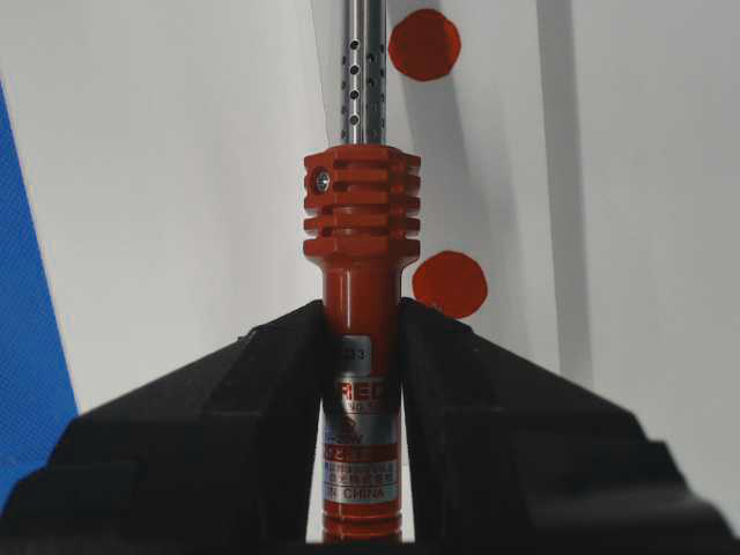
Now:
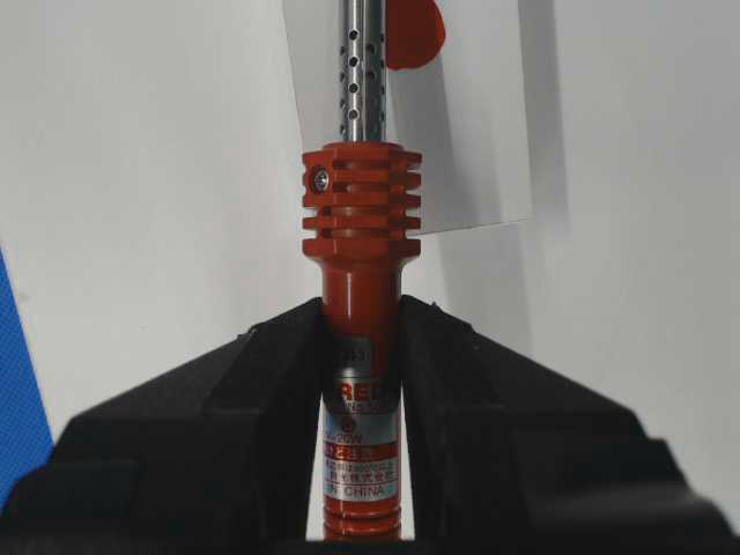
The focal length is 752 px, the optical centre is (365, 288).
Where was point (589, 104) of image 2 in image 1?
[618, 326]
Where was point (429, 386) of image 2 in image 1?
on the gripper
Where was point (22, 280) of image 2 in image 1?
hidden
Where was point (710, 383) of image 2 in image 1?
out of view
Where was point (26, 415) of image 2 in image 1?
out of view
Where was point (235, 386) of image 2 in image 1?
on the gripper
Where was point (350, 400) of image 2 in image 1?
moved
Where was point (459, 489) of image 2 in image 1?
on the gripper
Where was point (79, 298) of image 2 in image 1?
hidden
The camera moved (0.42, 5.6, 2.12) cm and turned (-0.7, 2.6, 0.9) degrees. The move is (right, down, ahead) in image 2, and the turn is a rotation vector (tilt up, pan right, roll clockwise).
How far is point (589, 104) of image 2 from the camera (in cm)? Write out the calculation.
In image 1: (618, 326)
Lens distortion: small
With the camera's turn undone = (618, 326) rotated by (0.7, -2.6, -0.9) degrees = (581, 313)
Disparity in y = 313 - 104 = 209 px
Pixels from centre = 313 - 288 = 25 px
Depth = (focal length * move down - pixels from centre * move ahead) / disparity = (752 * 5.6 - 25 * 2.12) / 209 = (4211.2 - 53) / 209 = 4158.2 / 209 = 19.9 cm
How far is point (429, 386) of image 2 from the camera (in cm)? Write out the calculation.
In image 1: it moves with the camera, so can't triangulate
Estimated depth ≈ 10.2 cm
